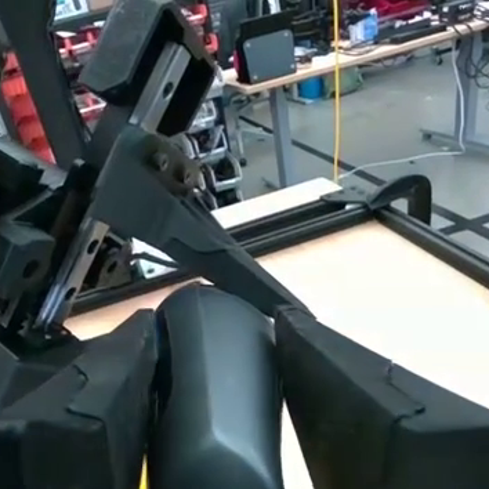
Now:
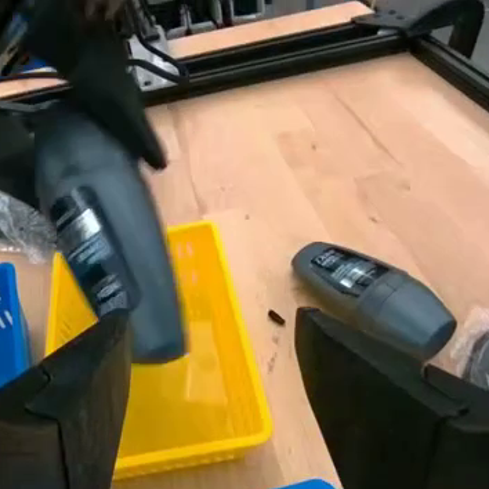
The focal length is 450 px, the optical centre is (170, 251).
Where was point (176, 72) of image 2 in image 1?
[172, 260]
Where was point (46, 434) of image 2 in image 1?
on the gripper
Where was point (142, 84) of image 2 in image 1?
[146, 273]
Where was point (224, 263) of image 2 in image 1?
hidden
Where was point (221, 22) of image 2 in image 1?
[205, 188]
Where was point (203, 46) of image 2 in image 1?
hidden
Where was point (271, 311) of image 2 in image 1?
out of view
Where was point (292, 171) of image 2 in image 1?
hidden
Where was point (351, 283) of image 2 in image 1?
hidden
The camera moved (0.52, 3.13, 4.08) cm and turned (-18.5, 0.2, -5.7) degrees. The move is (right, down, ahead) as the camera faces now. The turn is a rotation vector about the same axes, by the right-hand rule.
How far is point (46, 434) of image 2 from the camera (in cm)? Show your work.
Match in image 1: it moves with the camera, so can't triangulate
Depth by eye ≈ 5.3 cm
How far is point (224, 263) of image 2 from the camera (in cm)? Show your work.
Match in image 1: hidden, so can't triangulate
Depth by eye ≈ 27.7 cm
